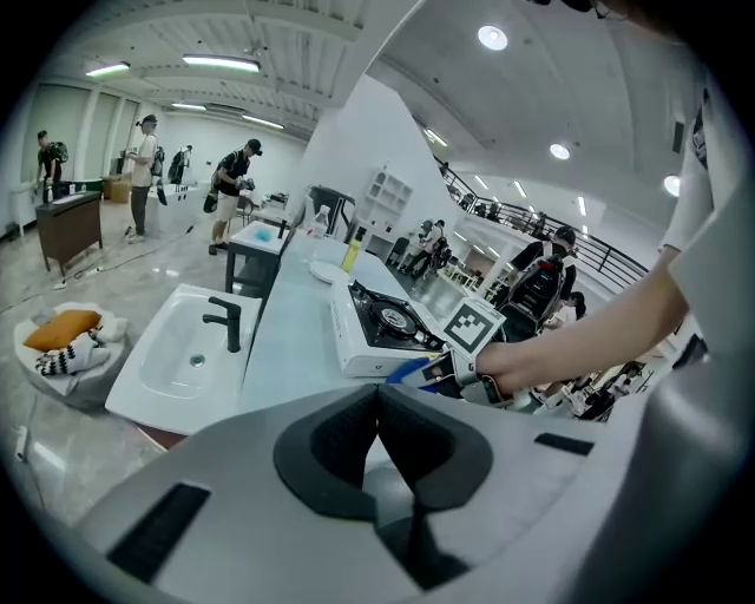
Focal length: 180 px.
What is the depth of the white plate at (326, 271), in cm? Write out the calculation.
Physical size ≈ 14.6 cm
Opposite edges: (309, 266), (347, 279)
Size in pixels = √((347 − 309)² + (279 − 266)²) = 40 px
Distance = focal length × physical size / size in pixels = 180 × 14.6 / 40 = 65.7 cm
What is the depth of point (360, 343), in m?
0.300
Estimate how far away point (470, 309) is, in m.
0.233
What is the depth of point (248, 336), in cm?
56.4
